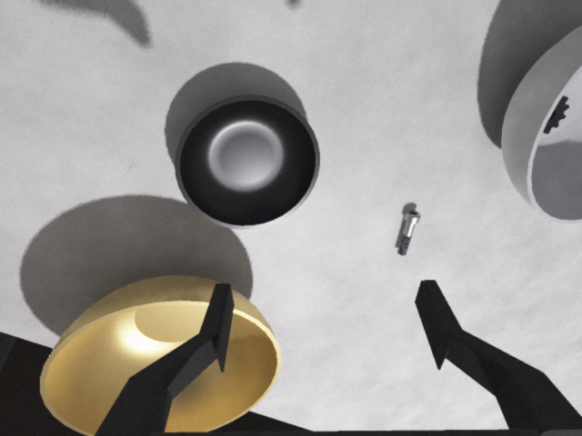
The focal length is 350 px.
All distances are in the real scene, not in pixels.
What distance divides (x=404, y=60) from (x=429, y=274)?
0.210 metres

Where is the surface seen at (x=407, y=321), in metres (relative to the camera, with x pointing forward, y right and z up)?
(0.379, 0.128, -0.113)

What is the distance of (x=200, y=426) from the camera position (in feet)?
0.942

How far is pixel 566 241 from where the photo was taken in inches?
14.58

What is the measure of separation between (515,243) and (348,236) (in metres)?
0.188

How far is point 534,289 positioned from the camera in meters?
0.406

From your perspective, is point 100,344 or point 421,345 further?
point 421,345

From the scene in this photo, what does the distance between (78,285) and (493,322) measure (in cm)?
44.3

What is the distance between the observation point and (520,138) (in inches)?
8.48

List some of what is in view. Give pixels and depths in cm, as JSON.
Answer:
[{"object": "bowl", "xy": [247, 162], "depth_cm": 23.0}, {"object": "bolt", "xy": [407, 230], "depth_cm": 29.3}]

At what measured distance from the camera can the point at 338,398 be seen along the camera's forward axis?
0.433m

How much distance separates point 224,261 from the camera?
10.82 inches

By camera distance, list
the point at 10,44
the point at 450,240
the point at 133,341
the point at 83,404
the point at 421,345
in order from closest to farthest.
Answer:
1. the point at 10,44
2. the point at 83,404
3. the point at 133,341
4. the point at 450,240
5. the point at 421,345

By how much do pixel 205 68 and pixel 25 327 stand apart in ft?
0.775

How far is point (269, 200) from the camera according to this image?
24.5 cm

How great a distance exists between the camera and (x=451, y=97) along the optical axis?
0.246 metres

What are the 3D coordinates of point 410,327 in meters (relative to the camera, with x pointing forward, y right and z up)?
(0.387, 0.133, -0.122)

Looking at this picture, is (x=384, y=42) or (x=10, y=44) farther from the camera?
(x=384, y=42)
